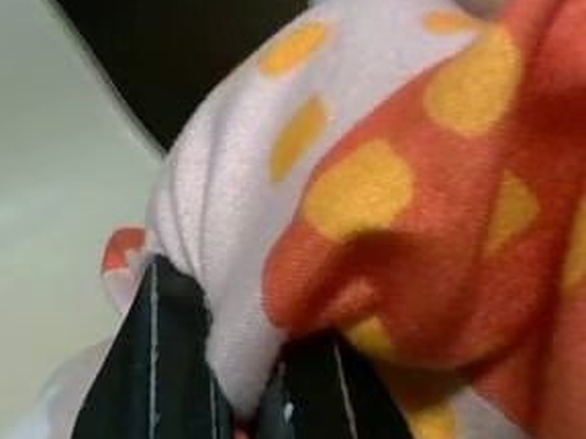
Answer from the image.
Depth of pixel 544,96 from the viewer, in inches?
2.9in
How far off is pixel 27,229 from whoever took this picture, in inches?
30.0in
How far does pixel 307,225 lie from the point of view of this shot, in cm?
7.5cm
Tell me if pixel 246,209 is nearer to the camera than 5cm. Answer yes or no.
No
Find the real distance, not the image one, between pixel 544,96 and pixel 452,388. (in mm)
30mm
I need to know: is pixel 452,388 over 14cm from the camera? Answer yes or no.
No
